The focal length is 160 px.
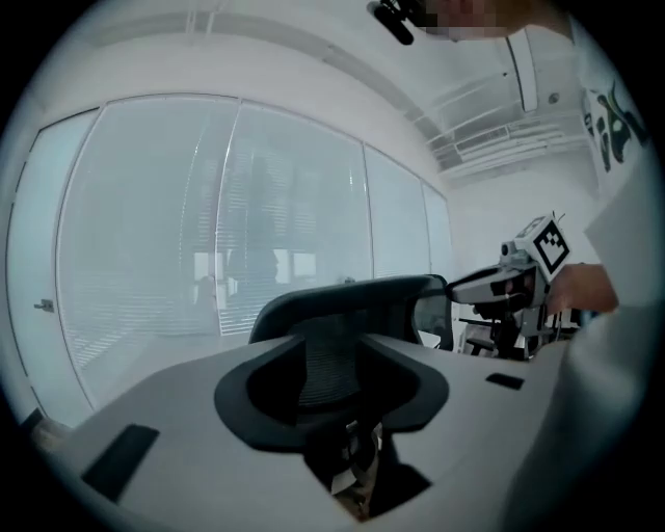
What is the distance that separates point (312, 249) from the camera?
37.16 inches

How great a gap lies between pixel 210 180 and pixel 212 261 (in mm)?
429

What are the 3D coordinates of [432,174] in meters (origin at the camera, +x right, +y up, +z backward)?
(1.676, 1.485, -2.125)

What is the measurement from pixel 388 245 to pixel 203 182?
1.39m

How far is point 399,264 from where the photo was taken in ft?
4.66

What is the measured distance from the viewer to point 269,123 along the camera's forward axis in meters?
0.80

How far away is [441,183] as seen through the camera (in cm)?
229.7

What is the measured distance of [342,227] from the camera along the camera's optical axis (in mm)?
1078

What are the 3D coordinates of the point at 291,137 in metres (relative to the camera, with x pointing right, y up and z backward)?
(-0.275, 0.866, -0.889)

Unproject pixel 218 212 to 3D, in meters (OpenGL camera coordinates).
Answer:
(-0.568, 0.257, -0.670)

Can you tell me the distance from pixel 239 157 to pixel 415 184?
191.7 centimetres

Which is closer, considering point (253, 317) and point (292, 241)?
point (253, 317)

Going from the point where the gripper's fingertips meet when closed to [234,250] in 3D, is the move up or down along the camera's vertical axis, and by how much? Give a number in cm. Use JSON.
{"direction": "up", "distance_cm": 11.6}

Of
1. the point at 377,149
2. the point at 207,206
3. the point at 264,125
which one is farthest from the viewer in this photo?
the point at 377,149

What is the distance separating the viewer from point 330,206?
1037mm

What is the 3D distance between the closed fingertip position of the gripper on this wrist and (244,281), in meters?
0.77

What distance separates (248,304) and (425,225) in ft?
6.70

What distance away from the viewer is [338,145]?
3.612 ft

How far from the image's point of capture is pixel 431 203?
1.95 meters

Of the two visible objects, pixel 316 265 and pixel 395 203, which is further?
pixel 395 203

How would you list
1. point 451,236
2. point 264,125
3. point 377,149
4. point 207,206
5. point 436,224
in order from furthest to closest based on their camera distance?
point 451,236 → point 436,224 → point 377,149 → point 264,125 → point 207,206

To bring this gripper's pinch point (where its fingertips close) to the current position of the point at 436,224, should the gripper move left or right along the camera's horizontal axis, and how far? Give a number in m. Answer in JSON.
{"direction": "right", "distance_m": 1.527}

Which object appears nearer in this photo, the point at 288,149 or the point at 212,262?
the point at 212,262

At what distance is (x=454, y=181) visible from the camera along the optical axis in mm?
2321

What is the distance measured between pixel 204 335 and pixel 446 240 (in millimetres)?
3024

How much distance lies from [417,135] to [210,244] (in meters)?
3.18

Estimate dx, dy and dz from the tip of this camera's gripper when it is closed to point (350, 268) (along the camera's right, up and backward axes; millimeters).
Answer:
(127, 17, -987)
